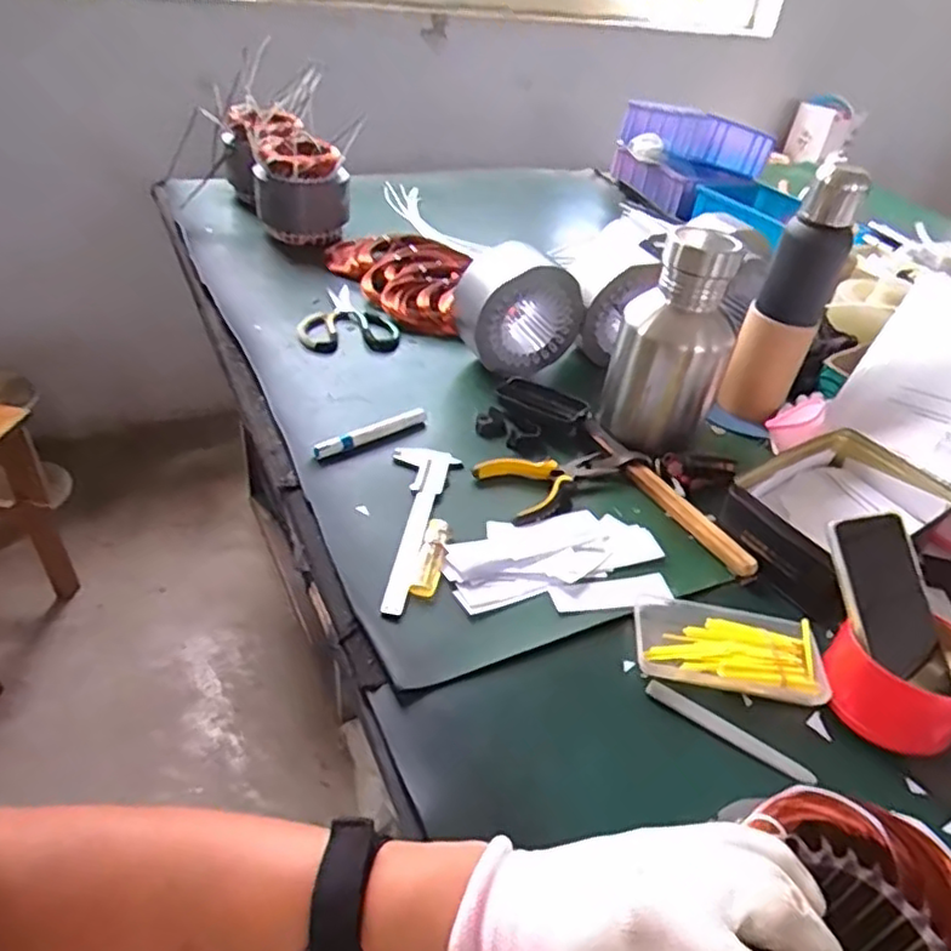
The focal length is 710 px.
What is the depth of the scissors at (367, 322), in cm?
98.5
